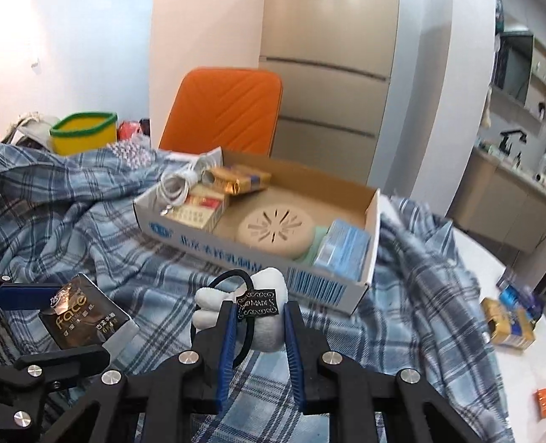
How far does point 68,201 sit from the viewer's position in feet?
0.827

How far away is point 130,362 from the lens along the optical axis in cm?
14.0

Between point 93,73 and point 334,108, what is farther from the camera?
point 93,73

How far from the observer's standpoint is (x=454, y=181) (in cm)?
99.3

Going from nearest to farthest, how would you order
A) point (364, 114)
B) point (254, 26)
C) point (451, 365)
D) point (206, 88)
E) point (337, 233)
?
point (451, 365) → point (337, 233) → point (206, 88) → point (364, 114) → point (254, 26)

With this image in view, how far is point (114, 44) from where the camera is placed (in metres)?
2.026

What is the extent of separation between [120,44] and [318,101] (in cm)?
279.4

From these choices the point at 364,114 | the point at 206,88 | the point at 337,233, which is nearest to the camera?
the point at 337,233

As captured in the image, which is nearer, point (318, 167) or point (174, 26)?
point (318, 167)

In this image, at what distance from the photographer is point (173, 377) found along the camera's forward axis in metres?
0.062

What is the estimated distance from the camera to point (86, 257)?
0.710ft

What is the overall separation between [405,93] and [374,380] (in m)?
1.599

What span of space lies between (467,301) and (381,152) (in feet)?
4.769

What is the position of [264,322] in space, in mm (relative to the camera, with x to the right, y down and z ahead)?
(-3, 44, 106)

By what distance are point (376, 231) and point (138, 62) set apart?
3507 mm

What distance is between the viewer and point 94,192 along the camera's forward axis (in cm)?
28.1

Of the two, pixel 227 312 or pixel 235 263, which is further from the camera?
pixel 235 263

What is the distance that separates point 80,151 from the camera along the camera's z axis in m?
0.351

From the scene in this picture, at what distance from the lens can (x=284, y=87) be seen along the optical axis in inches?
36.11

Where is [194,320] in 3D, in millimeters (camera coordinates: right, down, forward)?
(-40, 50, 120)

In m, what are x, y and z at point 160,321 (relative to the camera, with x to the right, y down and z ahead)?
(-0.084, 0.074, 0.170)

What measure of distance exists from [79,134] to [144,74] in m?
3.201

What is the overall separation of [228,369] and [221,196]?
23.5 cm
